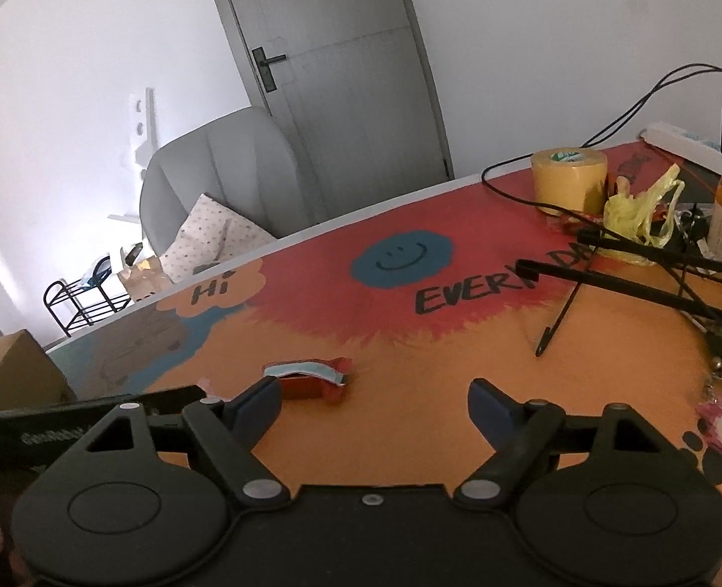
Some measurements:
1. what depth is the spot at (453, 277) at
~0.29 m
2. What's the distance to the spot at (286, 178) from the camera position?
~0.87 m
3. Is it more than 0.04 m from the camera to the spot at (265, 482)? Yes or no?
yes
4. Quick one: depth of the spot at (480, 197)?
~0.39 m
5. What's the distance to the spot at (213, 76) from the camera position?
~1.44 m
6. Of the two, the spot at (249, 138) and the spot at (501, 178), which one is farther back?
the spot at (249, 138)
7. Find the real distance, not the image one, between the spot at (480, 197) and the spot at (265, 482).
~0.39 m
